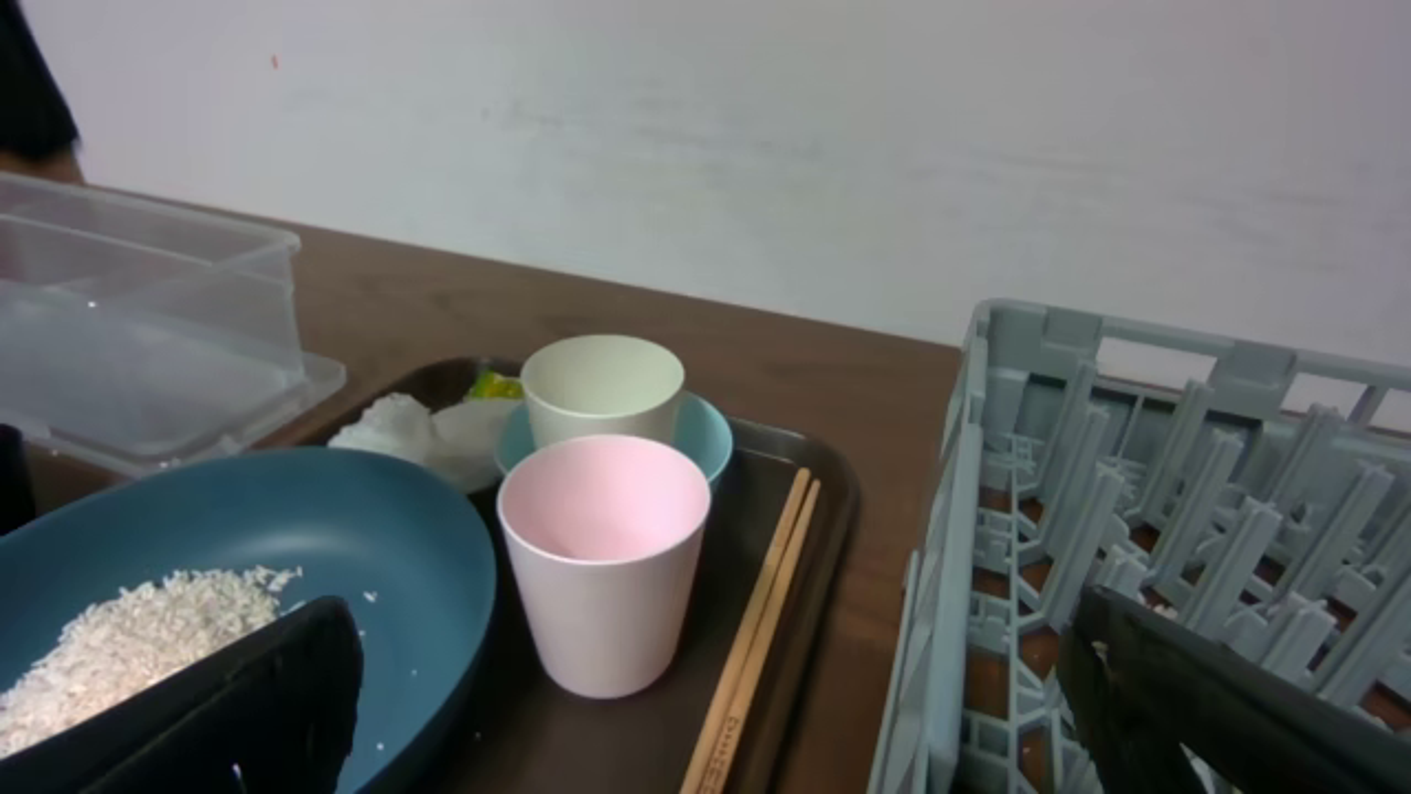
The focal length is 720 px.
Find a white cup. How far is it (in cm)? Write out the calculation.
Position in the image: (605, 382)
Edge pixels: (526, 392), (682, 387)
Apparent size = √((682 − 526)² + (392 − 387)²) = 156 px
Actual size ≈ 7.1 cm
Depth = focal length × actual size / apparent size = 720 × 7.1 / 156 = 32.8 cm
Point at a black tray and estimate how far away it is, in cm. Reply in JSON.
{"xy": [536, 739], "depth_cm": 26.6}
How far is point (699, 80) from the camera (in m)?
0.577
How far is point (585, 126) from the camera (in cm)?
62.8
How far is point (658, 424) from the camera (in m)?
0.314
